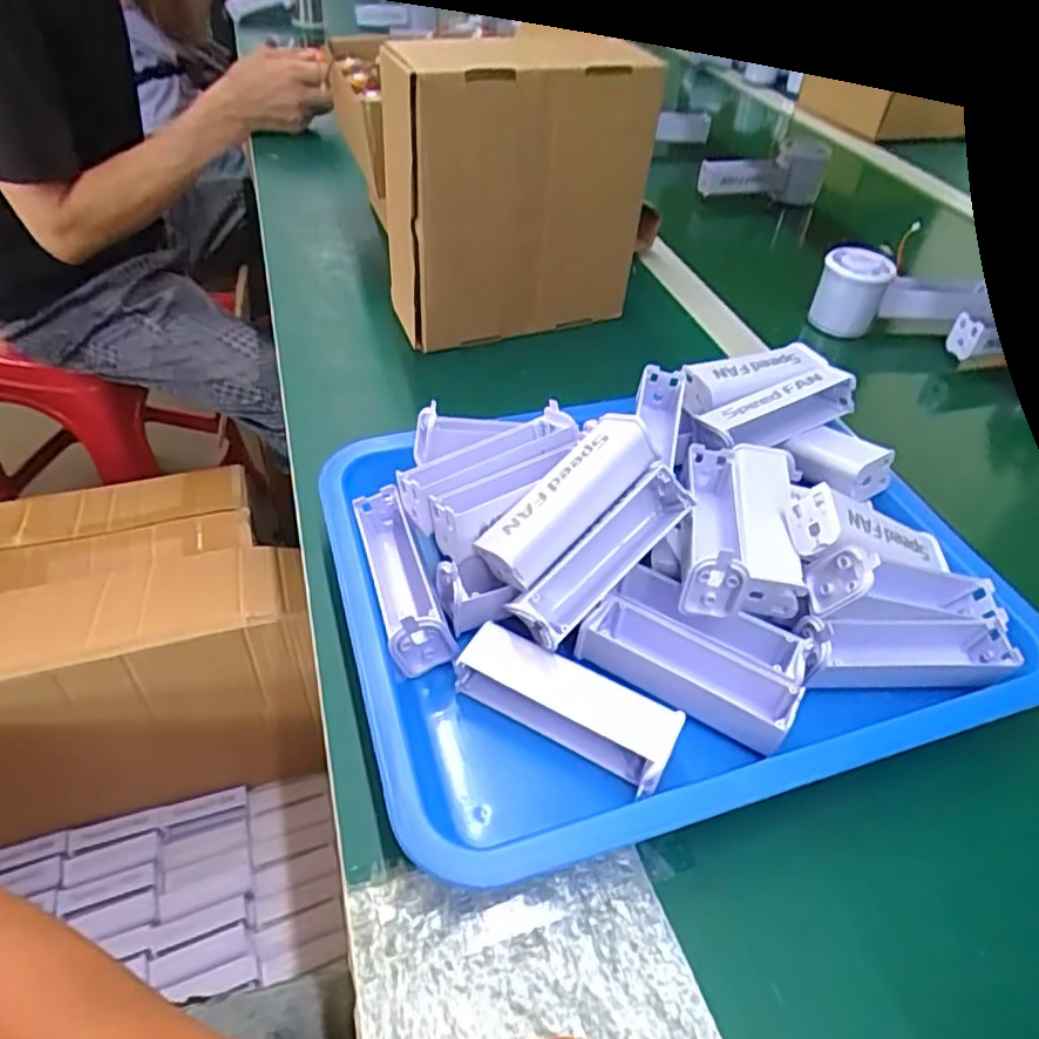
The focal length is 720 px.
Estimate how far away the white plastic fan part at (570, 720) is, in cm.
33.1
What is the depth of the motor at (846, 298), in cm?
64.8
